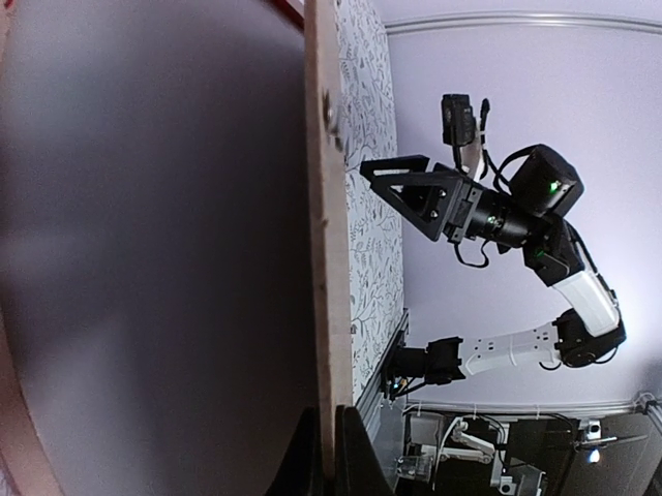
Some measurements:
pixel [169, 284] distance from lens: 16.3 cm
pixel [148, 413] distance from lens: 14.2 cm
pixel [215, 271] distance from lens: 19.7 cm
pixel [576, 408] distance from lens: 73.3 cm
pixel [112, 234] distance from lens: 13.1 cm
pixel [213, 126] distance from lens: 19.4 cm
